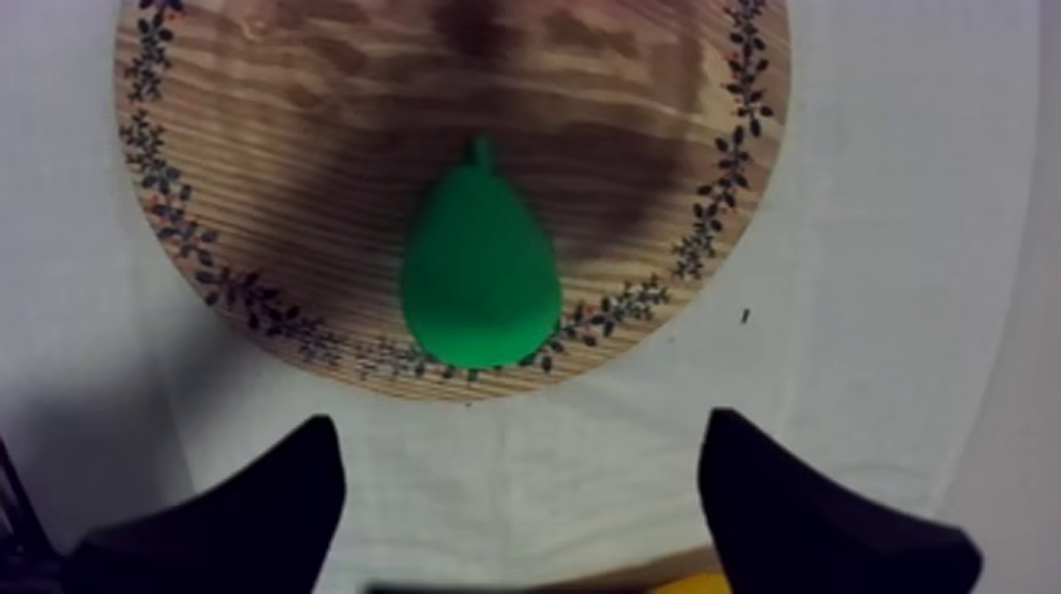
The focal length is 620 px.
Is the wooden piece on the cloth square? No, the wooden piece has a rounded edge rather than a square shape.
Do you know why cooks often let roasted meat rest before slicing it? Resting helps the meat hold on to its juices when it is cut.
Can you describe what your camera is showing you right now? I see a green, pear-shaped object resting on a round wooden surface, which sits on a pale cloth. My two dark gripper fingers reach in from the bottom, and part of something yellow shows at the lower edge.
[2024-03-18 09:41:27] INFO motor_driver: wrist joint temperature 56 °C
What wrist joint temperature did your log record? The log recorded a wrist joint temperature of 56 °C.
need width of the pear at (479, 281) about 6.0 centimetres
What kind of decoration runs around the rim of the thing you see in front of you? A ring of dark leafy sprigs with small reddish dots runs around the rim.
